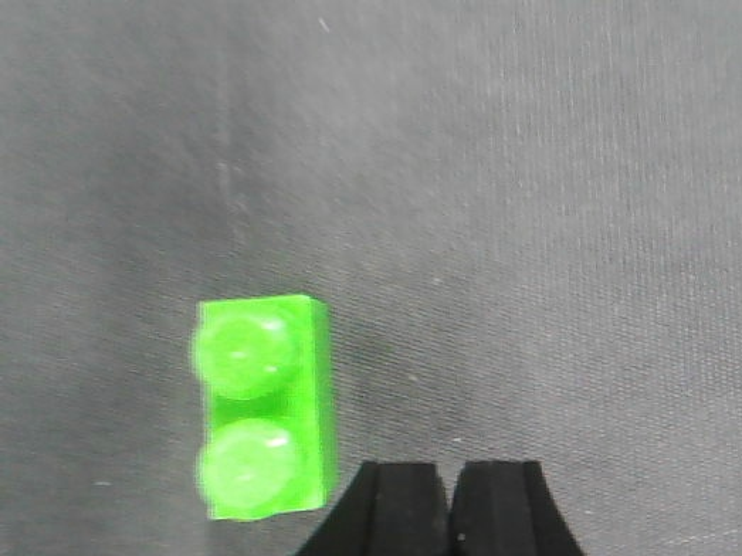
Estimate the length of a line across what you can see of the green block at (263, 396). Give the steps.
Physical span: about 6.1 cm
Edges: (260, 298), (268, 514)
Apparent span = sqrt((268 - 260)^2 + (514 - 298)^2) = 216 px
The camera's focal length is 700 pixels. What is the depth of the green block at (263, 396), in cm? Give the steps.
Depth = focal length * physical span / apparent span = 700 * 6.1 / 216 = 19.8 cm
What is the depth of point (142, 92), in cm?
24.8
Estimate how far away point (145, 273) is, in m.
0.245
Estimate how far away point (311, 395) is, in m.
0.209
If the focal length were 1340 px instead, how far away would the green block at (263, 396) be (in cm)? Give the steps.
Depth = focal length * physical span / apparent span = 1340 * 6.1 / 216 = 37.8 cm
